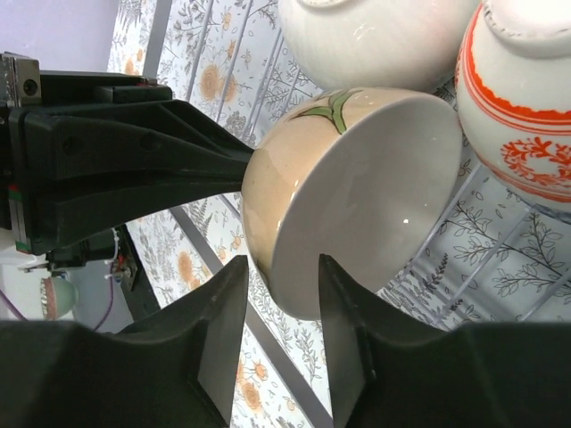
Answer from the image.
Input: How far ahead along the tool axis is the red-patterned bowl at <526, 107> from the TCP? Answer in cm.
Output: 1.2 centimetres
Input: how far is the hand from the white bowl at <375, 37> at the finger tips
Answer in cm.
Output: 11.2 centimetres
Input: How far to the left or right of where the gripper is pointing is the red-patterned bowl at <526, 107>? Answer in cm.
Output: right by 7.4 centimetres
